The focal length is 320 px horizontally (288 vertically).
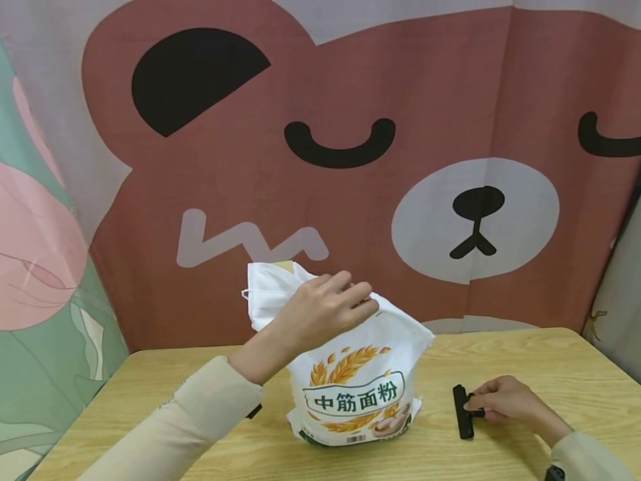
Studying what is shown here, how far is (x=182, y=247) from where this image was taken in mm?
620

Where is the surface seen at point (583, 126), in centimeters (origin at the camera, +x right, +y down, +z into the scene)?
(45.9, -22.1, 52.2)

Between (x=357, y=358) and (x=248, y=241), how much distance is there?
0.32m

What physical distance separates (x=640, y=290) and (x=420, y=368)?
17.13 inches

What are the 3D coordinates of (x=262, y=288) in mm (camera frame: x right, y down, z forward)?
(-80, 75, 446)

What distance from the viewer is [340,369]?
1.333 ft

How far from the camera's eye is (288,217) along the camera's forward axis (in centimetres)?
59.2

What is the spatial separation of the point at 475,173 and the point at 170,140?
1.726ft

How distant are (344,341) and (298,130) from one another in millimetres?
369

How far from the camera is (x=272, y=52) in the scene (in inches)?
18.65

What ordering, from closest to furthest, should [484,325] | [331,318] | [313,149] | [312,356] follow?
[331,318], [312,356], [313,149], [484,325]

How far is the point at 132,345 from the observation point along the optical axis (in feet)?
2.31

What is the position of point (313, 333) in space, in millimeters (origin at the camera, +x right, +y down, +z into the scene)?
(-7, 103, 316)

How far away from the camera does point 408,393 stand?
0.44m

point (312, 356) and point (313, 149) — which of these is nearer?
point (312, 356)

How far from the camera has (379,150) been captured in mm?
536

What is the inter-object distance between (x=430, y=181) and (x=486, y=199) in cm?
11.8

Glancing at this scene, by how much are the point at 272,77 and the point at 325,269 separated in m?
0.38

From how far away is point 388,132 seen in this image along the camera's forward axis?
52.2 centimetres

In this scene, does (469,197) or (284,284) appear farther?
(469,197)

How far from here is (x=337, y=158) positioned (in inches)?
21.33

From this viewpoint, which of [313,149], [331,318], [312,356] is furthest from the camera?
[313,149]

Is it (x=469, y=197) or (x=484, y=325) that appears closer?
(x=469, y=197)
